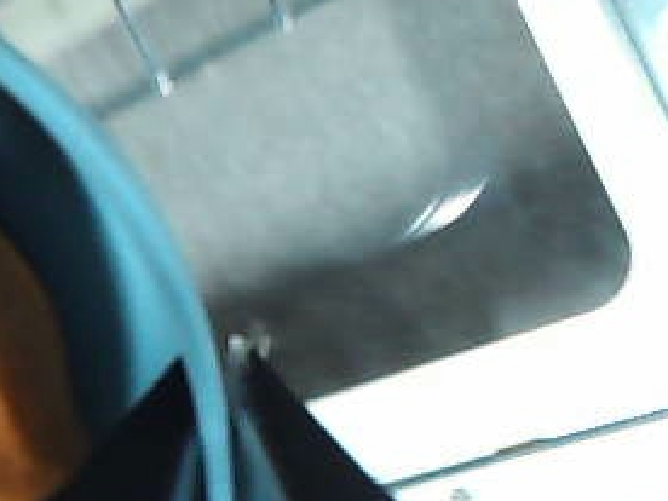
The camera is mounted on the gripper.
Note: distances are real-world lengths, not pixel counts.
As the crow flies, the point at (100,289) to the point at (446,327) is 13.8 cm.
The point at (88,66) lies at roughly 26.7 cm from the camera.
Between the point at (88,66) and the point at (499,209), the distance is 10.6 cm.
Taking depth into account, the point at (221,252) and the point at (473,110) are 7.5 cm apart.
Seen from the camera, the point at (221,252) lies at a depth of 27.8 cm.
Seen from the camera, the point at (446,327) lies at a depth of 26.8 cm.
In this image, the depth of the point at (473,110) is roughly 24.6 cm.
